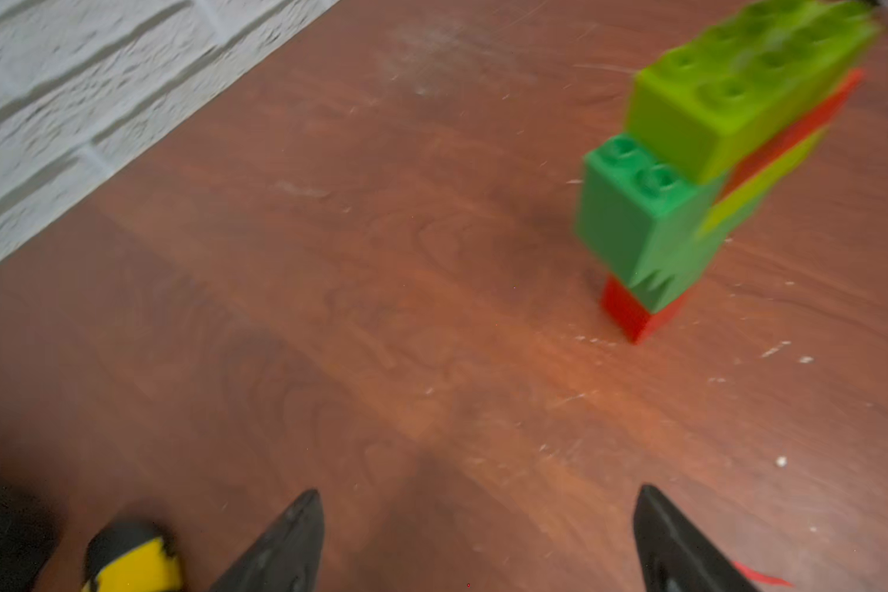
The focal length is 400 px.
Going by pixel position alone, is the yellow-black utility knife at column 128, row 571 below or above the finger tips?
Below
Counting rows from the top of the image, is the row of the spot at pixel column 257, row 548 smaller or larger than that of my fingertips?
Larger
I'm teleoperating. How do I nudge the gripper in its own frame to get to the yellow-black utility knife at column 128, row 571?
Left by 167 millimeters, then down by 112 millimeters, then forward by 44 millimeters
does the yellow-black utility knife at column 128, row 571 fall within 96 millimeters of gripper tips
No
